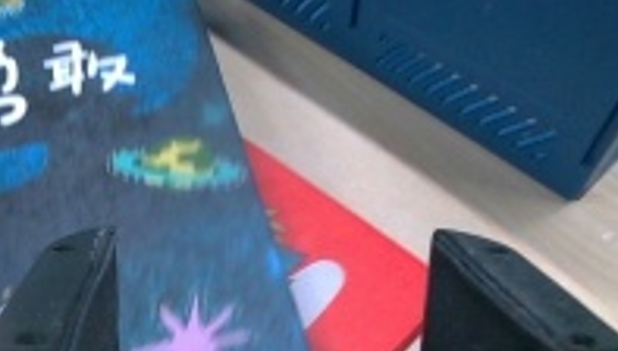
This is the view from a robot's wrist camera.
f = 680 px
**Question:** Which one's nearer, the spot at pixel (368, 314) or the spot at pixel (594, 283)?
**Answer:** spot at pixel (368, 314)

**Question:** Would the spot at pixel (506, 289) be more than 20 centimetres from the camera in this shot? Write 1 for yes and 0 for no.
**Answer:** 0

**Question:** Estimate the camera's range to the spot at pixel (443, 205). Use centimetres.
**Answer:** 20.7

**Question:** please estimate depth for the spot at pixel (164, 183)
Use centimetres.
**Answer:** 14.8

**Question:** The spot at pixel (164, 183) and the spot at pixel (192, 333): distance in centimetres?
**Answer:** 4.0

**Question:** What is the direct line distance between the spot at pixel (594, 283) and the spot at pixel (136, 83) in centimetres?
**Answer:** 13.2

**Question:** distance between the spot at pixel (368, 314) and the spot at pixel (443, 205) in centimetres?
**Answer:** 7.2

